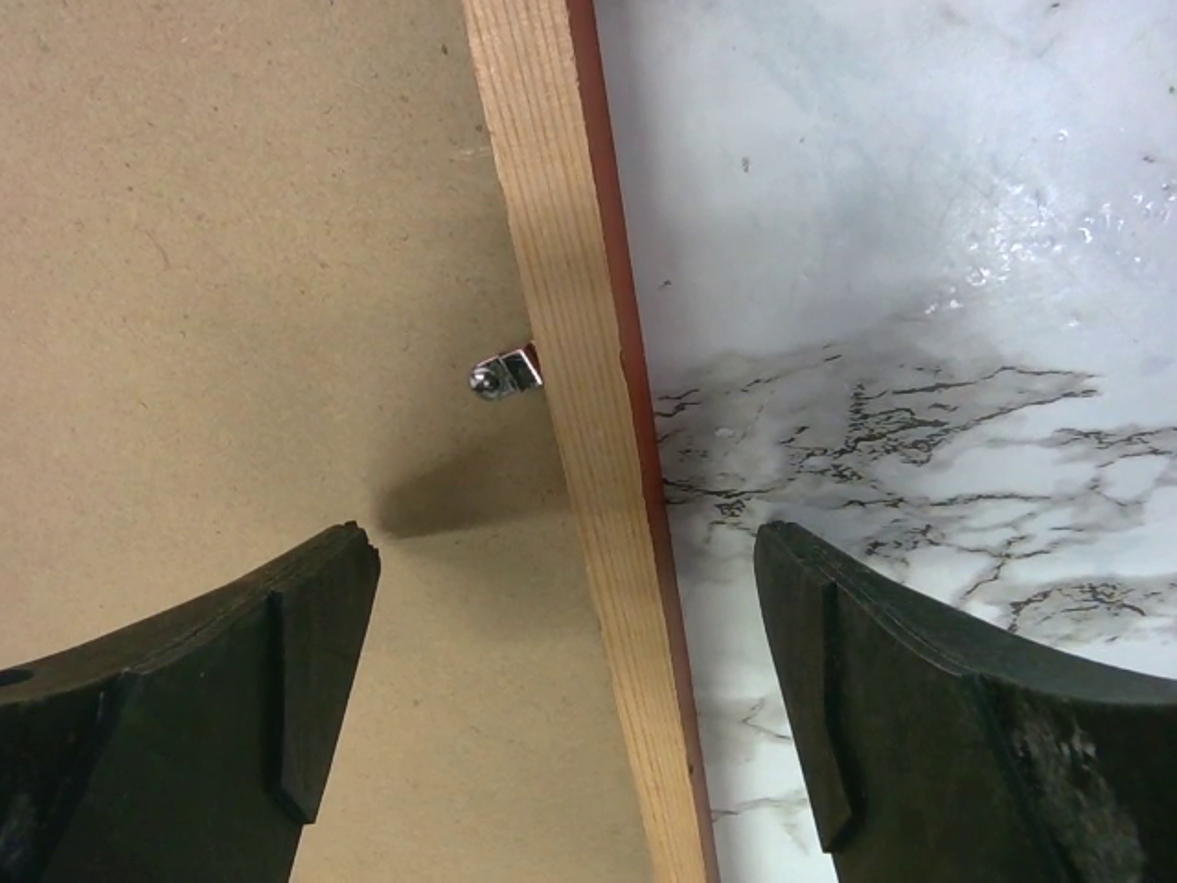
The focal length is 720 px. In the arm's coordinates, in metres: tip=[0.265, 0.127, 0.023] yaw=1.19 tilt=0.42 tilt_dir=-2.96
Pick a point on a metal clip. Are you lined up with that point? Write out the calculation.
Metal clip: at (504, 376)
Going straight down, the gripper lands at: (573, 519)
Error right in the picture ≈ -0.012 m
Error up in the picture ≈ 0.034 m
Picture right, in the arm's axes = (cos(yaw), sin(yaw)) = (cos(1.19), sin(1.19)) = (0.372, 0.928)
Picture up, in the arm's axes = (-sin(yaw), cos(yaw)) = (-0.928, 0.372)
Move = error right * picture right + error up * picture up = -0.012 * (0.372, 0.928) + 0.034 * (-0.928, 0.372) = (-0.036, 0.002) m
New position = tip + move = (0.265, 0.127) + (-0.036, 0.002) = (0.229, 0.129) m
Distance to move = sqrt((-0.036)^2 + 0.002^2) = 0.036 m
Lined up (within 0.02 m)? 0.036 >= 0.02, so no
